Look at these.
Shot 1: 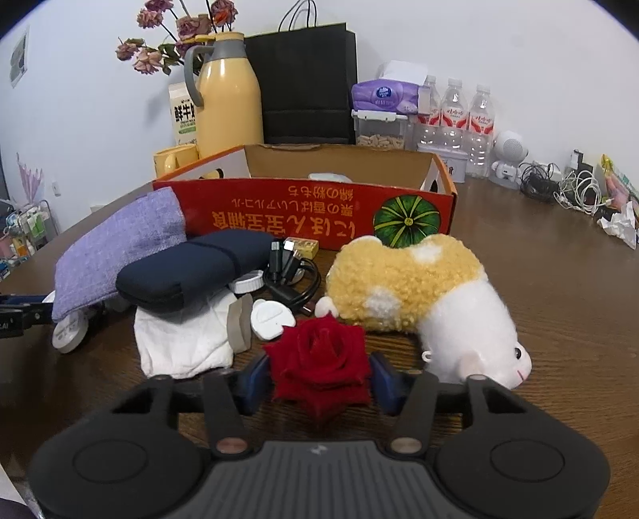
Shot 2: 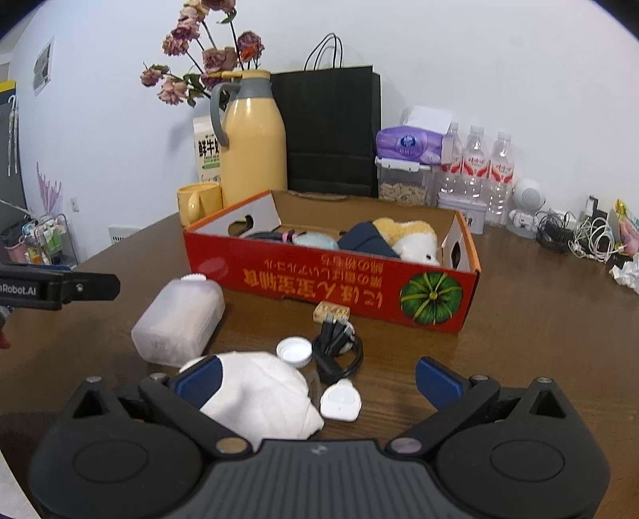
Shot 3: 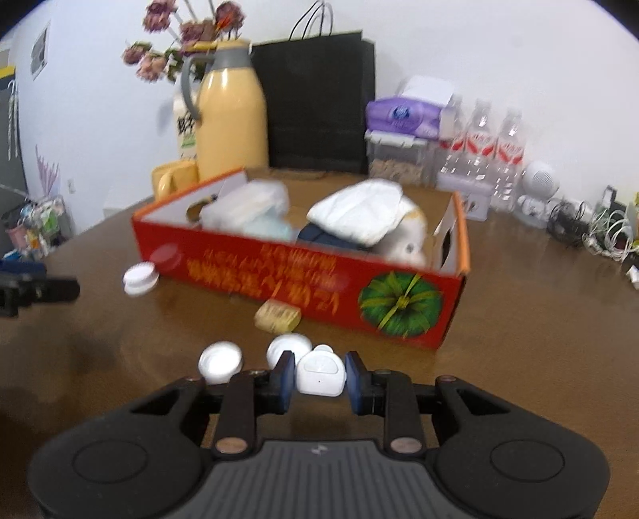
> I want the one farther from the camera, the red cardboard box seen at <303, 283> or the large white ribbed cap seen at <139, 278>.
the large white ribbed cap
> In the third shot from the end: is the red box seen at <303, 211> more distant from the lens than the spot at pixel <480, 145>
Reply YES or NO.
NO
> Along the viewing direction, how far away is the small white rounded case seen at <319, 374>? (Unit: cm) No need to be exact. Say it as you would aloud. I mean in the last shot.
twelve centimetres
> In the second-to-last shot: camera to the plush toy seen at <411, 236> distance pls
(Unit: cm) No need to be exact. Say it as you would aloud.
thirty-six centimetres
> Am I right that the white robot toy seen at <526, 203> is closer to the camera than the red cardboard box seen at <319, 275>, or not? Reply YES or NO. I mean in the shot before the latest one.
NO
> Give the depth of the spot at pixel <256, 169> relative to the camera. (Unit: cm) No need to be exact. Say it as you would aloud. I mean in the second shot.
fifty-three centimetres
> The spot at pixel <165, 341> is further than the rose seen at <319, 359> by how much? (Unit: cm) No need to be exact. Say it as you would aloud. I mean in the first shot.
five centimetres
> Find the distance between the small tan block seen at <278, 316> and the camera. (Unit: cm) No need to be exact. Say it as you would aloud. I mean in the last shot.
twenty-three centimetres
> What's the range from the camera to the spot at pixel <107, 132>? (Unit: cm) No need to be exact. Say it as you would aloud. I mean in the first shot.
eighty-two centimetres
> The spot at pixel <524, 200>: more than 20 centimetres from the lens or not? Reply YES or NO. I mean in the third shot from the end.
YES
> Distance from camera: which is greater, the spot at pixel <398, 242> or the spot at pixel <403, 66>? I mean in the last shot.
the spot at pixel <403, 66>
